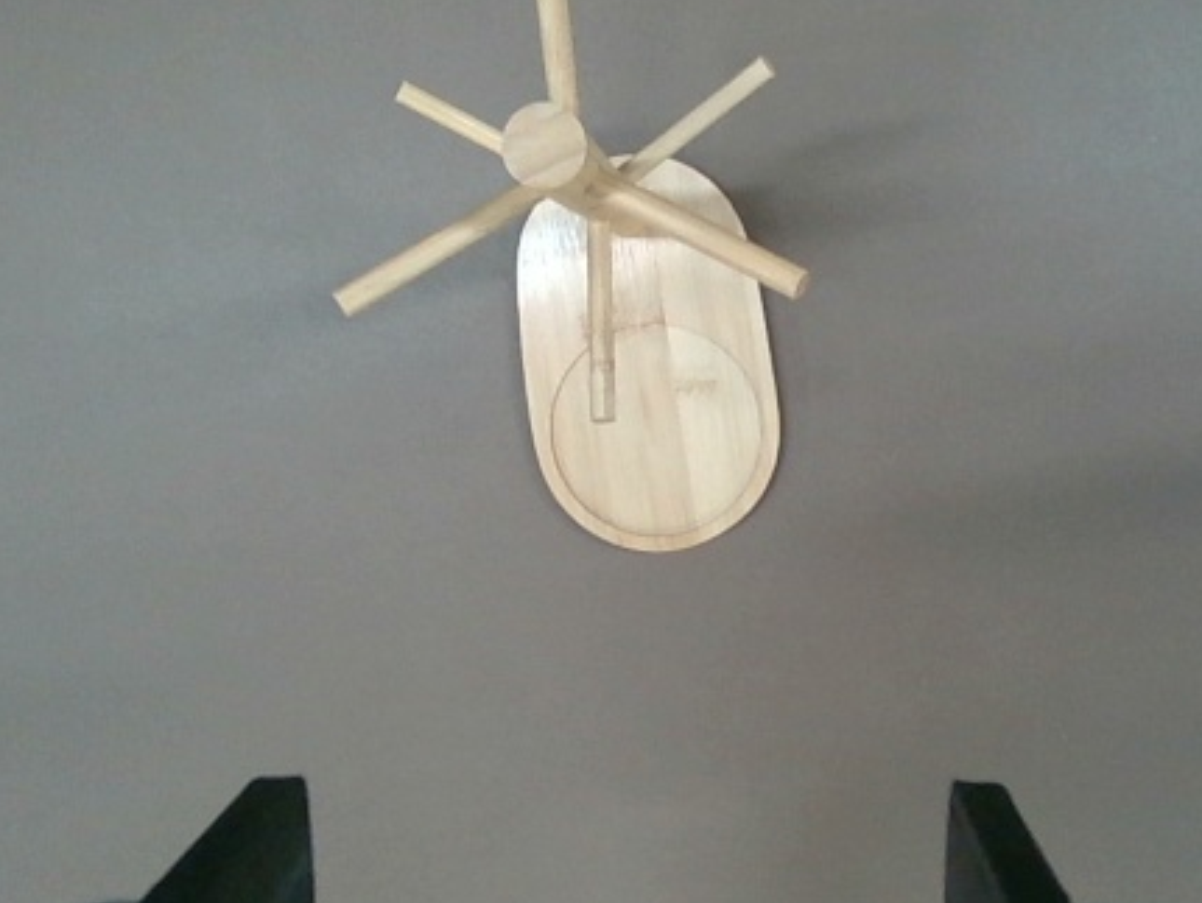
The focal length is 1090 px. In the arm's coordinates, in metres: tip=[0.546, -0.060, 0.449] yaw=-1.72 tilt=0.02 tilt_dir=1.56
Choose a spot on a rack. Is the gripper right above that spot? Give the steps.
Rack: pixel (661, 426)
Going straight down, the gripper lands at: (695, 475)
Offset right in the image: about -0.019 m
Offset up in the image: about 0.027 m
Image right, in the arm's axes = (cos(yaw), sin(yaw)) = (cos(-1.72), sin(-1.72)) = (-0.149, -0.989)
Image up, in the arm's axes = (-sin(yaw), cos(yaw)) = (0.989, -0.149)
Move = offset right * image right + offset up * image up = -0.019 * (-0.149, -0.989) + 0.027 * (0.989, -0.149) = (0.030, 0.015) m
Goal = tip + move = (0.546, -0.060) + (0.030, 0.015) = (0.576, -0.045) m
Distance to move = sqrt(0.030^2 + 0.015^2) = 0.034 m
Lined up (within 0.02 m)? 0.034 >= 0.02, so no
